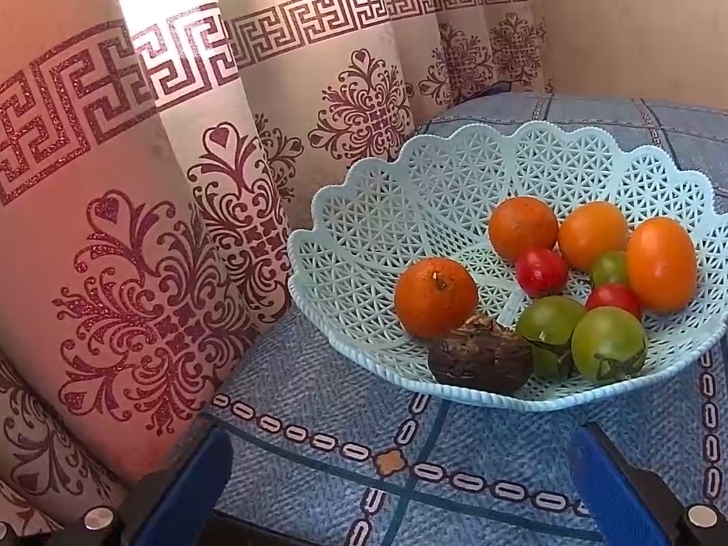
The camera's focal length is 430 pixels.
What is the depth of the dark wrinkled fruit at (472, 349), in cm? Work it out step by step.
True span: about 3.8 cm
Edge pixels: (429, 342), (533, 360)
Apparent span = sqrt((533 - 429)^2 + (360 - 342)^2) = 106 px
Depth = focal length * true span / apparent span = 430 * 3.8 / 106 = 15.4 cm
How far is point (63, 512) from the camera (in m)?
0.135
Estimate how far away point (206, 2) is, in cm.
16.7
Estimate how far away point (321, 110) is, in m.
0.379
